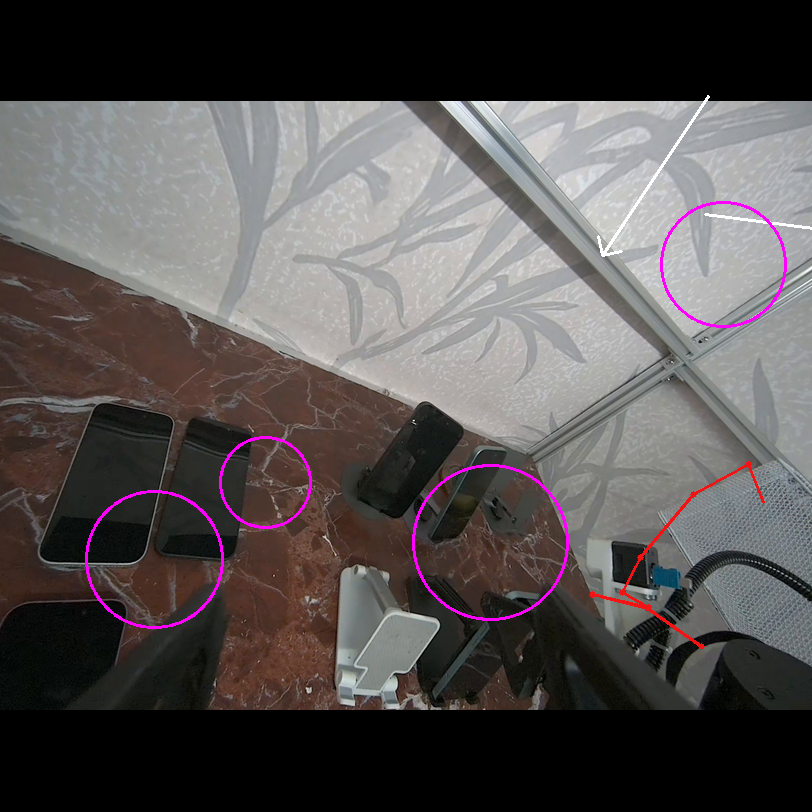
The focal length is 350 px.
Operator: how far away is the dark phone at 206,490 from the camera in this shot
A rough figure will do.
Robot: 36 centimeters
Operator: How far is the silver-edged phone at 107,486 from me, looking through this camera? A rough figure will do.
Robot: 31 centimeters
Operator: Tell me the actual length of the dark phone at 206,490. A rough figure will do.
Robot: 14 centimeters
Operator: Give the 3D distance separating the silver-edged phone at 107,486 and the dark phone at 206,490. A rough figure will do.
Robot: 8 centimeters
